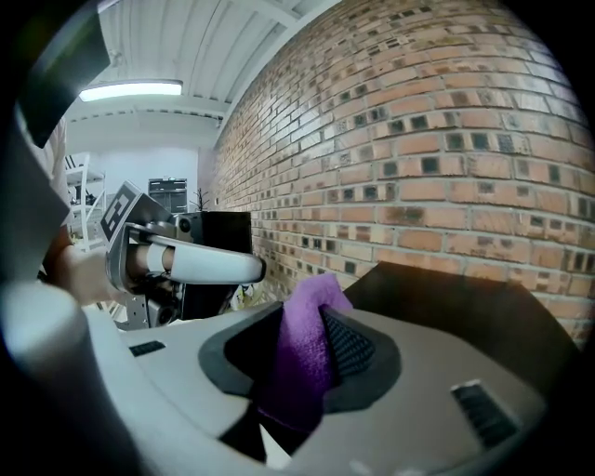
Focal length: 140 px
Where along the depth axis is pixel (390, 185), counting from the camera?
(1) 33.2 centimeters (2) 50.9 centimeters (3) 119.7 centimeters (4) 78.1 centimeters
(1) 33.2 centimeters
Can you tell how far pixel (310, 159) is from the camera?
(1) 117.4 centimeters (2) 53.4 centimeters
(2) 53.4 centimeters
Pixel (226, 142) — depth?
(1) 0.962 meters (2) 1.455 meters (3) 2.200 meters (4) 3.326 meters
(2) 1.455 meters
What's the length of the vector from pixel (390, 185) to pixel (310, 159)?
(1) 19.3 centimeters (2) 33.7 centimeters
(2) 33.7 centimeters
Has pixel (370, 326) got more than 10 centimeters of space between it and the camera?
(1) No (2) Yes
(1) No
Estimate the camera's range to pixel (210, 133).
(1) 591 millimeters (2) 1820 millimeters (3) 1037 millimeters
(2) 1820 millimeters
